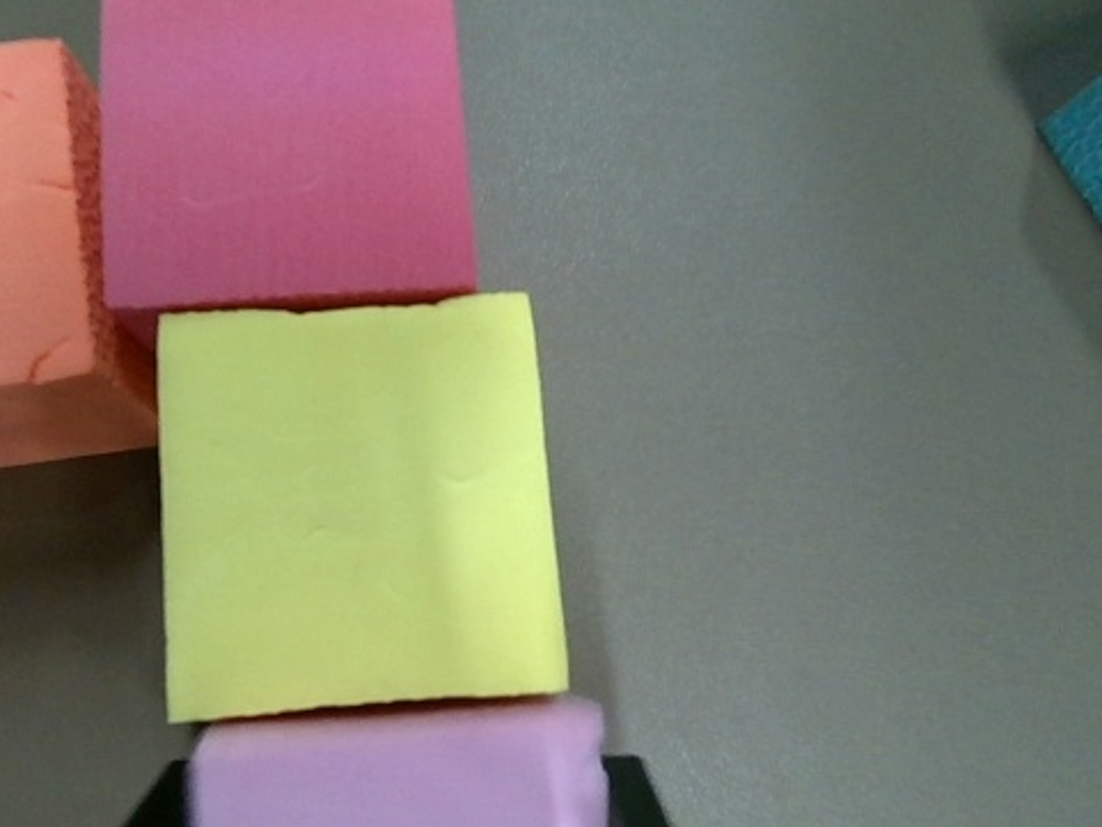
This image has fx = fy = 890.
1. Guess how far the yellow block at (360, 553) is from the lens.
approximately 0.134m
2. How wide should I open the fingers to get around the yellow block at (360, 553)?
approximately 0.058m
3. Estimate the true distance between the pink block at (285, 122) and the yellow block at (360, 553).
approximately 0.070m
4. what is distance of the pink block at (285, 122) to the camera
approximately 0.143m
